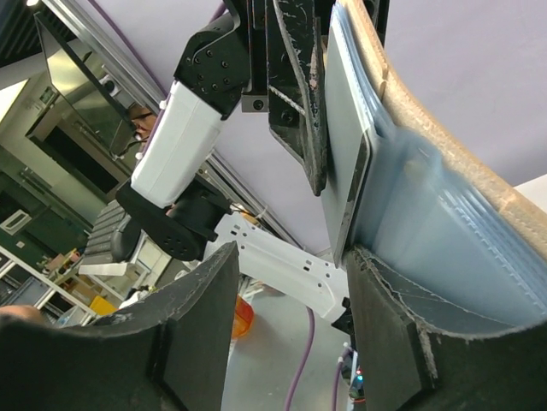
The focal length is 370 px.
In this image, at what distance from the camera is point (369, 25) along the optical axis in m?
0.102

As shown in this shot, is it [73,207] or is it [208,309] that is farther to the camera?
[73,207]

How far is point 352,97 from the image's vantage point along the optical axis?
0.319 ft

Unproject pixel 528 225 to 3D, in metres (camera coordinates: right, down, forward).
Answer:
(0.049, 0.004, 0.067)

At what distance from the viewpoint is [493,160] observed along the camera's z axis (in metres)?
0.640

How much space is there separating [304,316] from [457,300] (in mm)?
699

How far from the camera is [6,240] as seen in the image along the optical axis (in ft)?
14.742

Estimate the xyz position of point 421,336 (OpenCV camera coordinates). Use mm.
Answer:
(25, 22, 60)

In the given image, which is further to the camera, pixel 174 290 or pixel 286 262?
pixel 286 262

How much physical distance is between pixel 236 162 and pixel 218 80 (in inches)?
20.13

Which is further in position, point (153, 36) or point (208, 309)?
point (153, 36)

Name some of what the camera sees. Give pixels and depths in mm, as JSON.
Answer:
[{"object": "pale blue pocket", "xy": [449, 232], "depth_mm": 84}]

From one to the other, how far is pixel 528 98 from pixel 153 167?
1.882ft

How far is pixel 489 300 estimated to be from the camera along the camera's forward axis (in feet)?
0.258

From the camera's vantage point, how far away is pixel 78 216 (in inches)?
189.95

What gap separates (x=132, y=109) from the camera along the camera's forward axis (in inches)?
28.50

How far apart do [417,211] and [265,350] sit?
739 millimetres

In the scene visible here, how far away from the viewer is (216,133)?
13.85 inches
